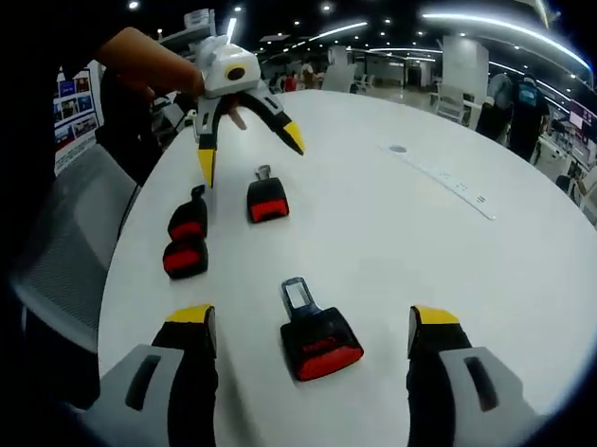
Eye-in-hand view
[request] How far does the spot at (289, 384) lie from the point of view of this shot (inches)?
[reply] Around 4.4 inches.
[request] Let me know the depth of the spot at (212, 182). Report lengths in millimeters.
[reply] About 236 millimeters from the camera.
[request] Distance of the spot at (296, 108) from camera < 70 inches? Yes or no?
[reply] Yes.
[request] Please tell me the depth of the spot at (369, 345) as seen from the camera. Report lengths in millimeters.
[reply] It's 127 millimeters away.
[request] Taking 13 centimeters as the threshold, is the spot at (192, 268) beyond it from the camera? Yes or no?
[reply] Yes.
